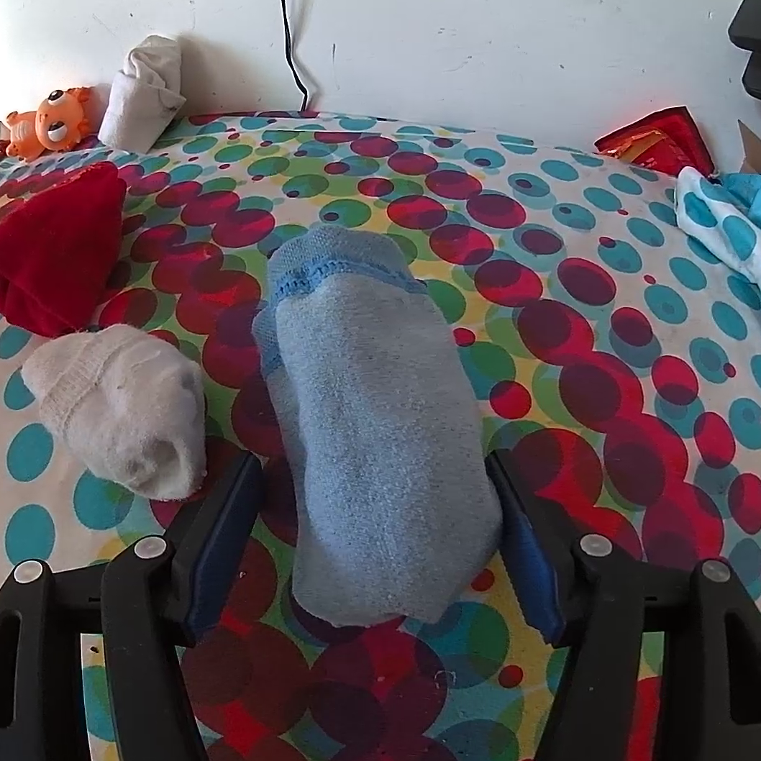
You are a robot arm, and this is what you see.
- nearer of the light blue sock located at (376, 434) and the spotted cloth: the light blue sock
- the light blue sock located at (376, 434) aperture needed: 5 cm
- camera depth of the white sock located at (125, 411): 10 cm
